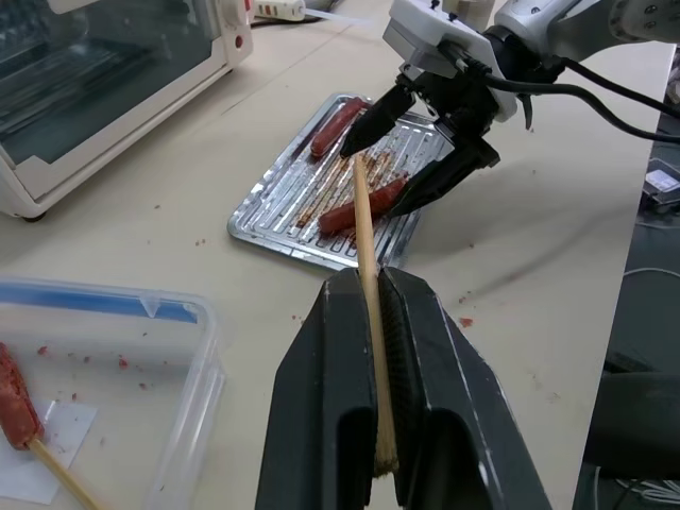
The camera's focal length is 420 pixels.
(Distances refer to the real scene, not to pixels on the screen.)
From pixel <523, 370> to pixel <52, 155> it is 377 mm.
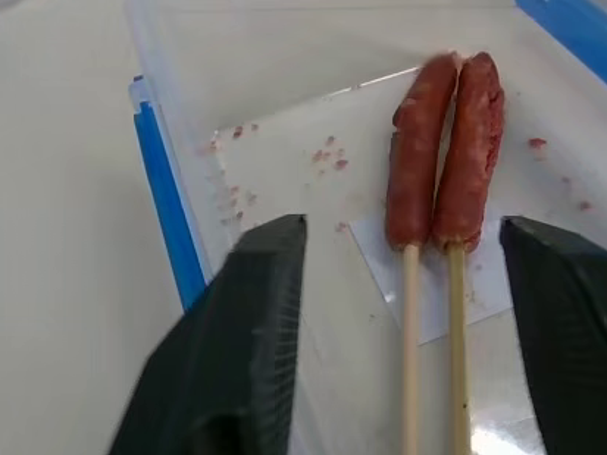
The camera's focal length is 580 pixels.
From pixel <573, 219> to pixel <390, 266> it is 64 mm.
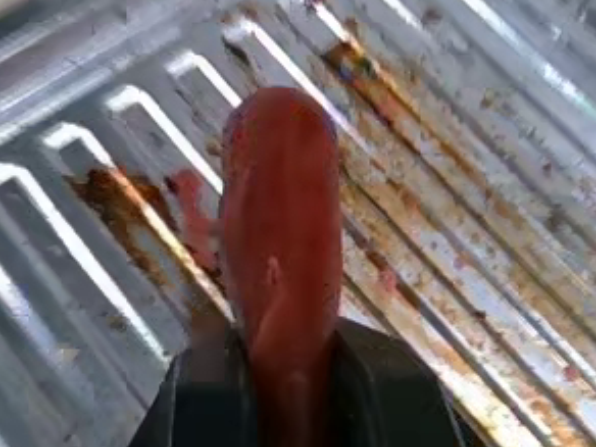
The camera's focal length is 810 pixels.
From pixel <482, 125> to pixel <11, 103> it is 81 mm.
